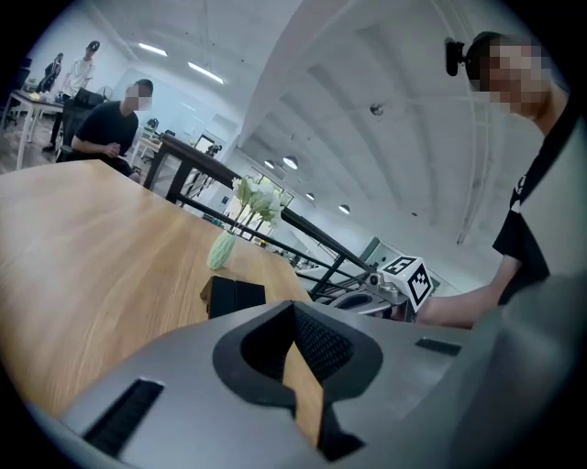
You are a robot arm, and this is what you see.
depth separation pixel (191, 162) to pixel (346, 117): 201.3 cm
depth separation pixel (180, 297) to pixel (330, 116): 249.1 cm
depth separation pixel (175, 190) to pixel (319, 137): 303.9 cm
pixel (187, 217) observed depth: 51.3 cm
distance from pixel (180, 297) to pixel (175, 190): 58.0 cm
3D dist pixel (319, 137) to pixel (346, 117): 115.4 cm
